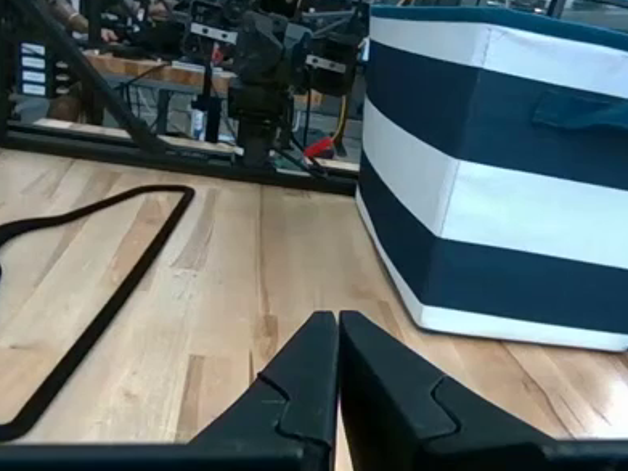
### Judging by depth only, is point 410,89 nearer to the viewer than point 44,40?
yes

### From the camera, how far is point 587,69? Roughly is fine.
around 36 centimeters

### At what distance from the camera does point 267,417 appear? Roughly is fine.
around 6 centimeters

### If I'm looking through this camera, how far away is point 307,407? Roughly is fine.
around 7 centimeters

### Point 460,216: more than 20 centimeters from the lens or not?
yes

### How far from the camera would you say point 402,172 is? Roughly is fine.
around 48 centimeters

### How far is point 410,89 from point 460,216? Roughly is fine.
around 12 centimeters

